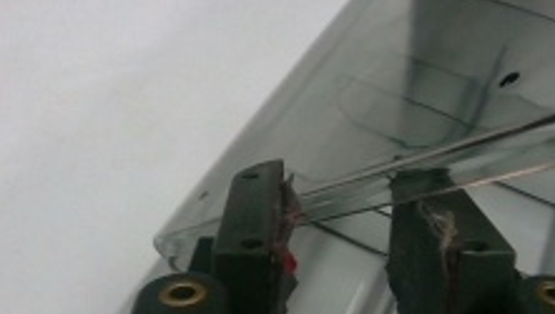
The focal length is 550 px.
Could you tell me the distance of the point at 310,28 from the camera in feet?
0.997

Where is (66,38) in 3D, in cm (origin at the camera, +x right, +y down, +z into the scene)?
(-11.1, -6.2, 29.4)

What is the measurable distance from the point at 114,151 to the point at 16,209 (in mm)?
46

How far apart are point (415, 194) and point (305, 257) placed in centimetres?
11.8

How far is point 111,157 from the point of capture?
240 millimetres

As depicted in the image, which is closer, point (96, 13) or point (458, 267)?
point (458, 267)

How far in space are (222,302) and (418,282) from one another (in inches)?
1.40

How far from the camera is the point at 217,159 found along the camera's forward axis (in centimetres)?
23.9

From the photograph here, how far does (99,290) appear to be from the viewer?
0.198m

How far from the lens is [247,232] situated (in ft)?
0.277

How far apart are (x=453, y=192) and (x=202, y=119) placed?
0.175m

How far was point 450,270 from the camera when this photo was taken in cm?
7.7

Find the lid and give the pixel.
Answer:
(460, 66)

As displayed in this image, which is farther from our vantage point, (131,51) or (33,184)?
(131,51)

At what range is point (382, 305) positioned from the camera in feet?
0.635

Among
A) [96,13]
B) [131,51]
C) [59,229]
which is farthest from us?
[96,13]

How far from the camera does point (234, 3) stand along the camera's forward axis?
1.043 feet

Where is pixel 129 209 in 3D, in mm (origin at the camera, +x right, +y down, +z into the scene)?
(-60, 22, 222)
